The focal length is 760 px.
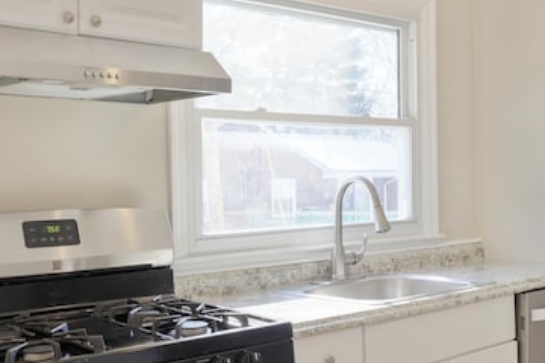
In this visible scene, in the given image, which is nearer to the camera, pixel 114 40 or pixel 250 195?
pixel 114 40

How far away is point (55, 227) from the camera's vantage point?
209 cm

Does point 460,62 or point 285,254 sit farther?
point 460,62

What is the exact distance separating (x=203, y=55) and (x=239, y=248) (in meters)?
0.82

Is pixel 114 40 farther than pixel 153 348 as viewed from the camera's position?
Yes

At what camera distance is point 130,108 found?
2.37m

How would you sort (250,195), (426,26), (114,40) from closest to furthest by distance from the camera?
(114,40)
(250,195)
(426,26)

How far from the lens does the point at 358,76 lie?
3.14 metres

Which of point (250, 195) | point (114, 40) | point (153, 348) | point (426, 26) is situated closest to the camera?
point (153, 348)

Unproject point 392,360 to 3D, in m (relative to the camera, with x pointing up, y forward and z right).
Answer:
(-0.54, 2.25, 0.36)

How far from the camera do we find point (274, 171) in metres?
2.84

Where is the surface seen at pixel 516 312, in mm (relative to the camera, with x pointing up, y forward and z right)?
(-468, 2657, 874)

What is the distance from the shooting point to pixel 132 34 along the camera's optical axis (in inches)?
77.7

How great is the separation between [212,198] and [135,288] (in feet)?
1.74

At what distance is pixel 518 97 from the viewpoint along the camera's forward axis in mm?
3317

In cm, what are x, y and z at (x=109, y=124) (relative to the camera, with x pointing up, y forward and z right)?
(17, 233, -49)

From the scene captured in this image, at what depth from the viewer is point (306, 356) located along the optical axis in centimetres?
202

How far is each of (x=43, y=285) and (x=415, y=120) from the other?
183 centimetres

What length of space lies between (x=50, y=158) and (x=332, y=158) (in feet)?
3.94

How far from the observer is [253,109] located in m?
2.77

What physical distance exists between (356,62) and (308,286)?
991mm

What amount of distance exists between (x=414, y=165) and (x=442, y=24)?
658mm

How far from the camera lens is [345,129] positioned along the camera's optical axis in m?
3.08
